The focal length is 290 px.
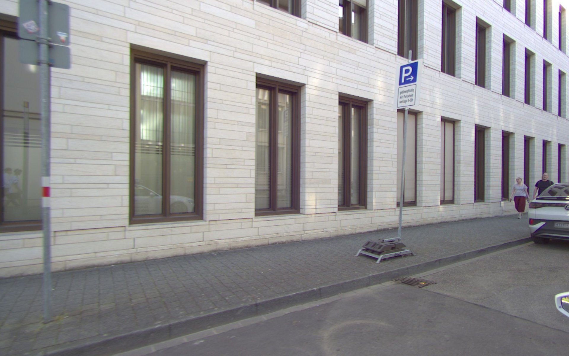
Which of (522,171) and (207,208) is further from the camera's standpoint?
(522,171)

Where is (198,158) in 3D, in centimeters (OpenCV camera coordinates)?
(-177, -42, 586)

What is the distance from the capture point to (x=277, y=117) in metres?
7.27

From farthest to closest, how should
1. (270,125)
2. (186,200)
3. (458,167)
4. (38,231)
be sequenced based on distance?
(458,167) → (270,125) → (186,200) → (38,231)

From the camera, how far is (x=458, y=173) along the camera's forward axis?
36.1ft

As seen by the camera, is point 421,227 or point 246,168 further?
point 421,227

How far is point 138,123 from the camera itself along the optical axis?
560cm

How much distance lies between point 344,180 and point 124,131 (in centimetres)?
556

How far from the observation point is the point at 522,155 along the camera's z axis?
15104mm

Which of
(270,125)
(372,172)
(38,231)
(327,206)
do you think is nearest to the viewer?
(38,231)

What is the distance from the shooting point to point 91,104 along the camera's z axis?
15.3 ft

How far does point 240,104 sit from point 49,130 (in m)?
3.22

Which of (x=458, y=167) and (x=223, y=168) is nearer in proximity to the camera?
(x=223, y=168)

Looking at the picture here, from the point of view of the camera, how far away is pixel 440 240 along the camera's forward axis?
707 cm

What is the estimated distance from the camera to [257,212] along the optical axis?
6543mm

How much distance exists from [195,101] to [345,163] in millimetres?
4337

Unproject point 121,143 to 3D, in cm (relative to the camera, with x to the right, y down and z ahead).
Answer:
(-279, -60, 492)

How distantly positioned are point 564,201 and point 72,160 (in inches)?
399

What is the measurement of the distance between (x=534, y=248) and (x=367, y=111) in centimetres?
516

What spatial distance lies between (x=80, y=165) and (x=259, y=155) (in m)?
3.62

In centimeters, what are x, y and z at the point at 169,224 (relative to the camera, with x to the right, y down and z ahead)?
(-214, 77, 533)

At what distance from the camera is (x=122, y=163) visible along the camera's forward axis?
4.95 meters

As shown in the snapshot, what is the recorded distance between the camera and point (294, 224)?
6.89 meters
